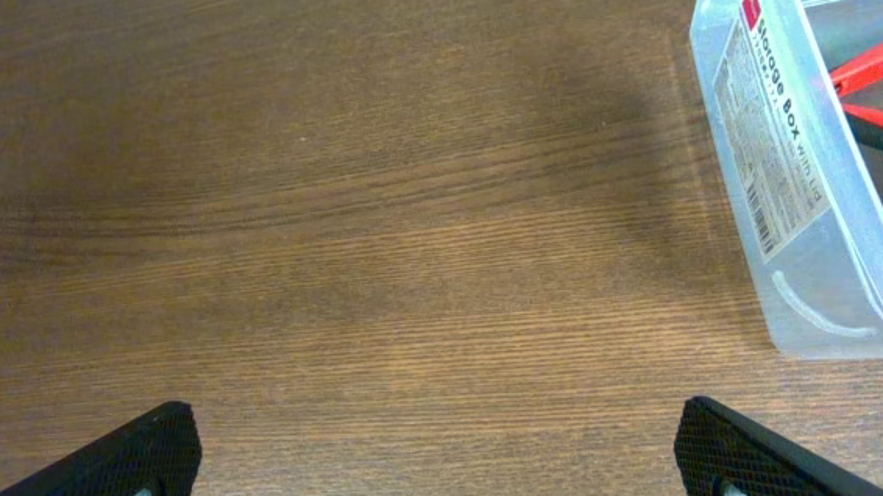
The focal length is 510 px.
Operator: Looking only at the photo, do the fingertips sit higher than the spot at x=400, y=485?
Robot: yes
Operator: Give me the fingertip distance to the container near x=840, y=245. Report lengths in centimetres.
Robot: 10.9 cm
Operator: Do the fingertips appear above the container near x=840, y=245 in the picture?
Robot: no
